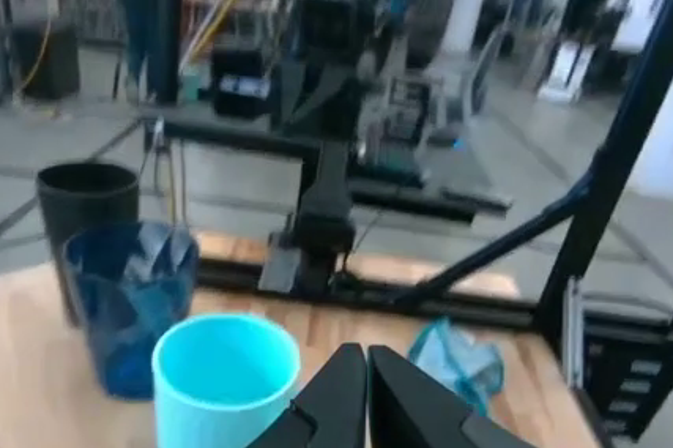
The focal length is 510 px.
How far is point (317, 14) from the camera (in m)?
0.404
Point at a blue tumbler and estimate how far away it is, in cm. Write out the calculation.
Location: (131, 261)
Edge pixels: (131, 224), (131, 398)
Apparent span = 398 - 224 = 174 px
Real span ≈ 12.8 cm
Distance from the camera = focal length × real span / apparent span = 510 × 12.8 / 174 = 37.5 cm
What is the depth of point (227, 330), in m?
0.337
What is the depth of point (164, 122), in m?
1.009
